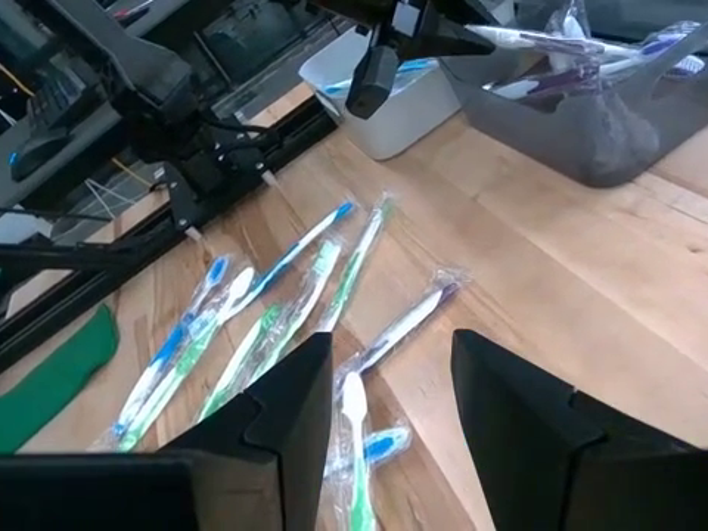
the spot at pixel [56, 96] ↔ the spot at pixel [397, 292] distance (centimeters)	103.5
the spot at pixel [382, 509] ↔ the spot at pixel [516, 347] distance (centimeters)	11.8
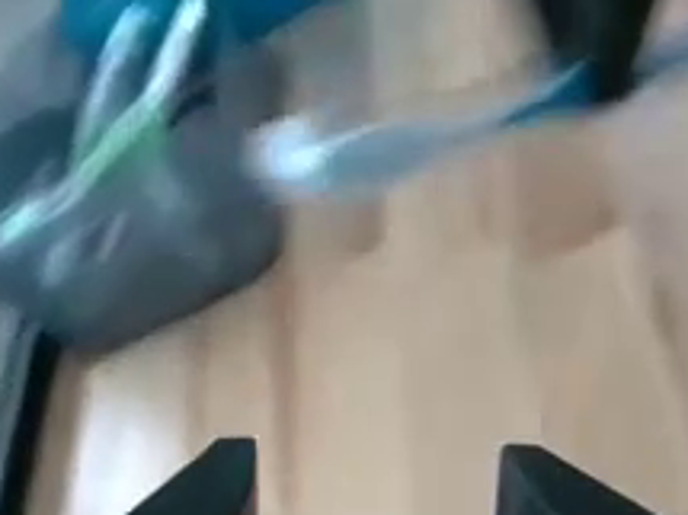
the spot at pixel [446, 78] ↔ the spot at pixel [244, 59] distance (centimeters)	11.3
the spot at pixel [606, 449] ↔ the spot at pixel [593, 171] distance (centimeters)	12.1
